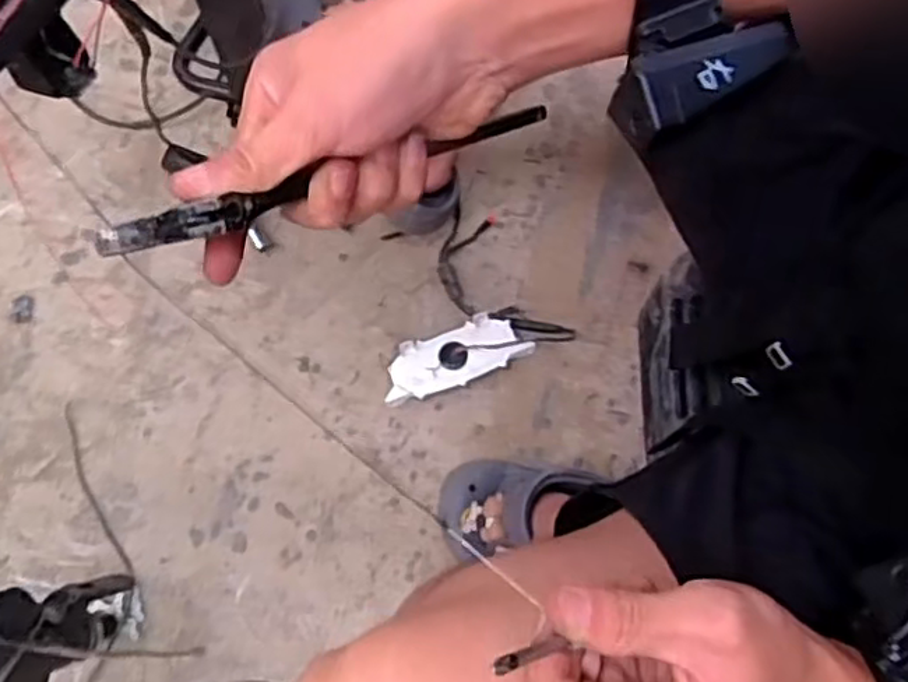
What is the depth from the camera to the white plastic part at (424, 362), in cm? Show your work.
Edges: (384, 398), (536, 343)
Physical size parallel to the image plane ≈ 16.2 cm
Apparent size = sqrt((536 - 384)^2 + (398 - 343)^2) = 162 px
Focal length ≈ 840 px
Distance = focal length * physical size / apparent size = 840 * 16.2 / 162 = 84.0 cm
